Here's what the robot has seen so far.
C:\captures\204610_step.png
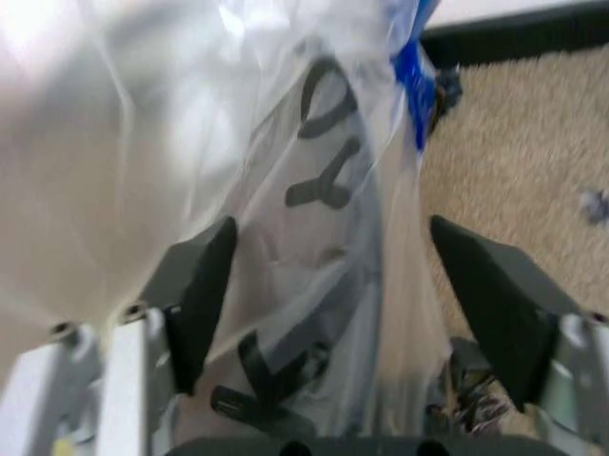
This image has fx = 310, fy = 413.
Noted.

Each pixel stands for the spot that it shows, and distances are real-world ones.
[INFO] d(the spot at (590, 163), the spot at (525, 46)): 12.6 cm
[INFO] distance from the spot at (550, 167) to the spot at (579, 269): 8.8 cm
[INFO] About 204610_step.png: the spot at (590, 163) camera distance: 32.4 cm
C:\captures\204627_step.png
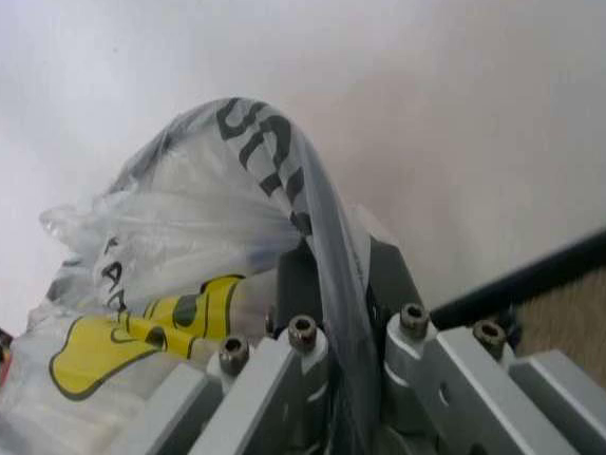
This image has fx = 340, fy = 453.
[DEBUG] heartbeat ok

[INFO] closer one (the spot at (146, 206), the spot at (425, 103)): The spot at (146, 206)
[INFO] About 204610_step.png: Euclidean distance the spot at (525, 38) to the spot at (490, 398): 30.9 cm
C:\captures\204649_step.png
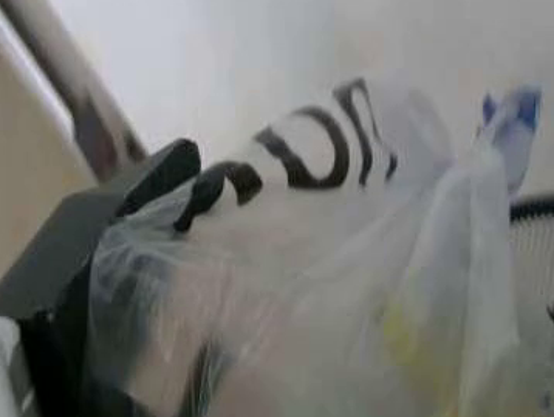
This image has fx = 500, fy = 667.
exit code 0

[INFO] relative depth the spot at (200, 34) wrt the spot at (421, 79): 20.5 cm
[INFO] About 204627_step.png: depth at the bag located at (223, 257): 15.9 cm
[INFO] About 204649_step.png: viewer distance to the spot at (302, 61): 58.6 cm
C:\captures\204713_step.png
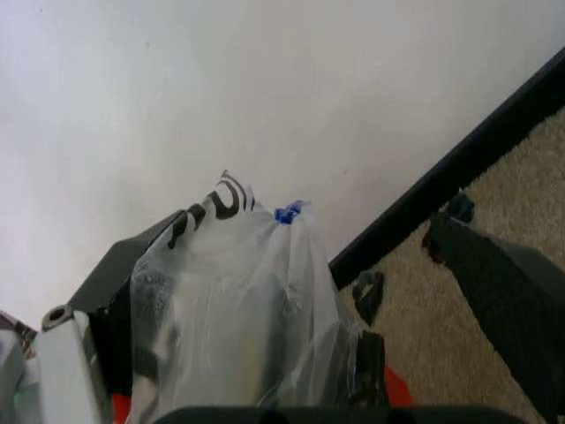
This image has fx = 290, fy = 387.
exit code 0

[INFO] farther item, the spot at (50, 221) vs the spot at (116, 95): The spot at (50, 221)
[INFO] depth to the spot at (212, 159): 44.8 cm
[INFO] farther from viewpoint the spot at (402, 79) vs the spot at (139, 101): The spot at (139, 101)
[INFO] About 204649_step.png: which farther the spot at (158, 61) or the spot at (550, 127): The spot at (158, 61)
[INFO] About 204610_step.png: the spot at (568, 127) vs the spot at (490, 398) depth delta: 5.7 cm
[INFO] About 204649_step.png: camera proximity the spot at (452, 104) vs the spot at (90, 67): The spot at (452, 104)
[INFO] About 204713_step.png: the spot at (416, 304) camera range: 39.9 cm
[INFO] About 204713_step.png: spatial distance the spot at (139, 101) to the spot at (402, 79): 36.4 cm
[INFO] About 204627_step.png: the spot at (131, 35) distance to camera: 39.5 cm
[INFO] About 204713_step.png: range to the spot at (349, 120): 39.3 cm
